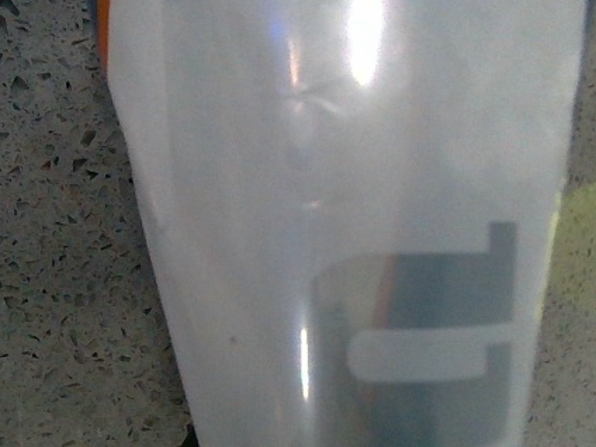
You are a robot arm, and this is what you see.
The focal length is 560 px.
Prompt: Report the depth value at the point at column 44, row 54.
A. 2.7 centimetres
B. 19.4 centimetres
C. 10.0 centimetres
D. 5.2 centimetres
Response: C

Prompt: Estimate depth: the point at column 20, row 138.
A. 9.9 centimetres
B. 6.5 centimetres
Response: A

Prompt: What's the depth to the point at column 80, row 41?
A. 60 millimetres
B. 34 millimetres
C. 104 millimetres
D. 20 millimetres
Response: C

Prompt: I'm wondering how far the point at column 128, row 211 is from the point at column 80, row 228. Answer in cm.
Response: 1.0 centimetres

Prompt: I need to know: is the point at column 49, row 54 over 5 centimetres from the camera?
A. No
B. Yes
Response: B

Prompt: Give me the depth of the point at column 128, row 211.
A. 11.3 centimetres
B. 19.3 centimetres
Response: A

